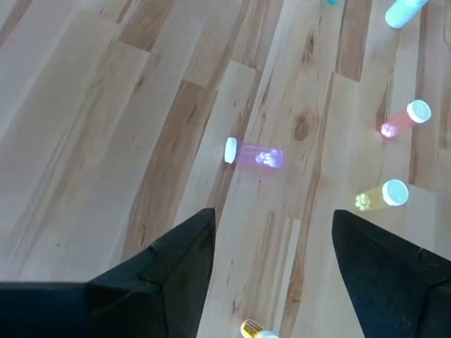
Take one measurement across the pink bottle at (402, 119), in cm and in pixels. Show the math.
Real size: about 6.5 cm
Edges: (380, 131), (429, 106)
Size in the image = sqrt((429 - 380)^2 + (131 - 106)^2) = 55 px
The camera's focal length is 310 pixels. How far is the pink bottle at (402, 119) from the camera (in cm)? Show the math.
Depth = focal length * real size / size in the image = 310 * 6.5 / 55 = 36.6 cm
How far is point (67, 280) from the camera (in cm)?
27.1
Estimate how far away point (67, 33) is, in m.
0.332
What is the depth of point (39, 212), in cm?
27.9
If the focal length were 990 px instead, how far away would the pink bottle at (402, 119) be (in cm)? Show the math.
Depth = focal length * real size / size in the image = 990 * 6.5 / 55 = 117.0 cm
